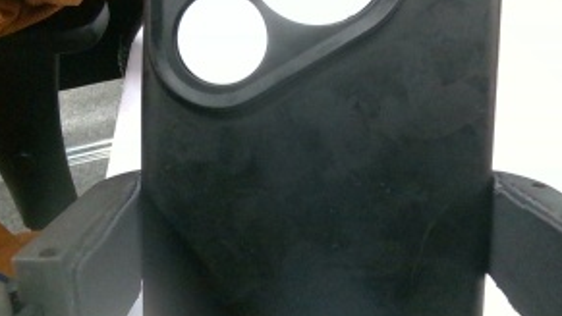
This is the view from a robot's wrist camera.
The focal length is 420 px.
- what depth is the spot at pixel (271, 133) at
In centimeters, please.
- 8 cm
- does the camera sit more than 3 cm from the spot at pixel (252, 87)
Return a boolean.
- true
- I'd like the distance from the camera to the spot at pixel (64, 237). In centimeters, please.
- 7 cm
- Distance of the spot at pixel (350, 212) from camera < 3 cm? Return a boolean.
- false
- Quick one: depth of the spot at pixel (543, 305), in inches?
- 3 in
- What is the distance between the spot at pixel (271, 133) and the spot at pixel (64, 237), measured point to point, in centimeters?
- 4 cm
